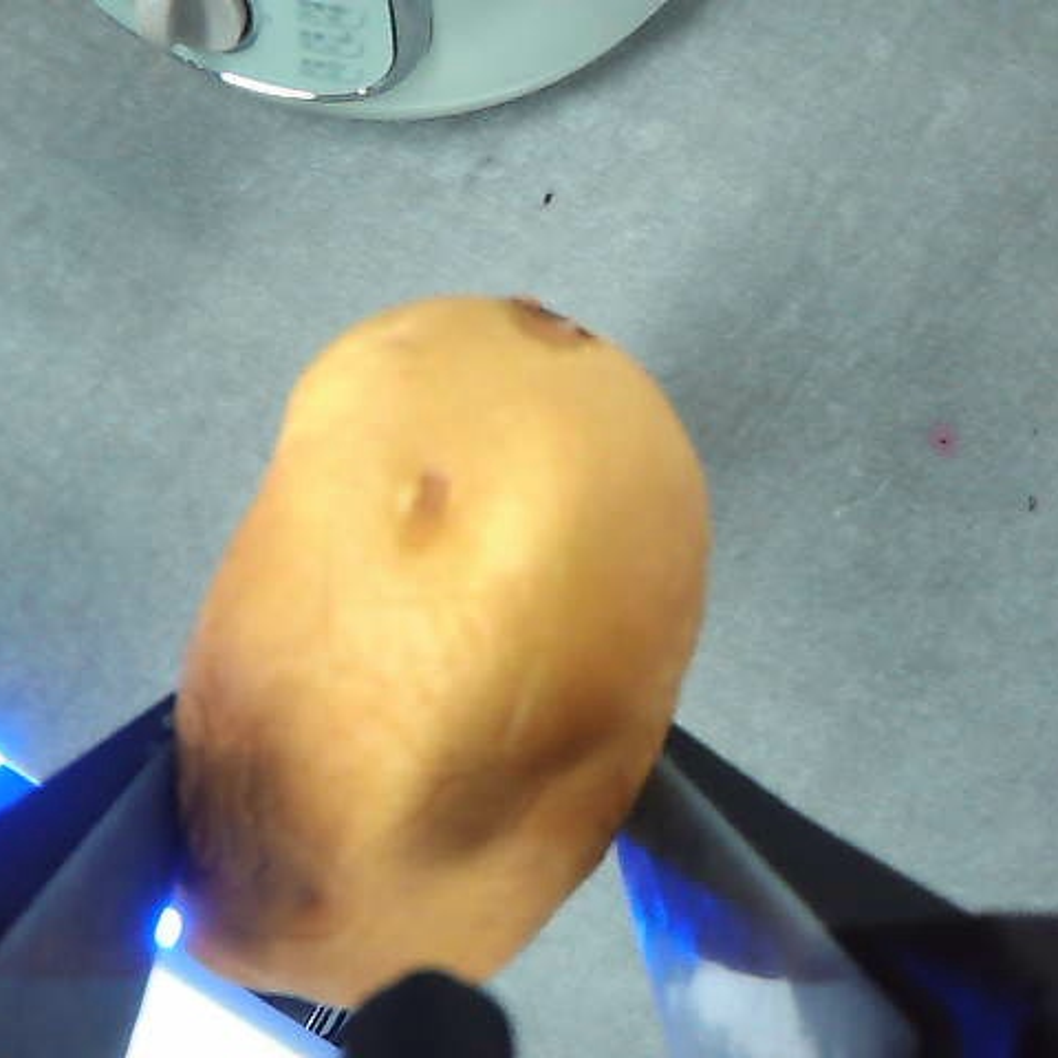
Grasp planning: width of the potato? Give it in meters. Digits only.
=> 0.049
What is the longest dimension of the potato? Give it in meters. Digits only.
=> 0.074
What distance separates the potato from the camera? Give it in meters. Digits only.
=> 0.083
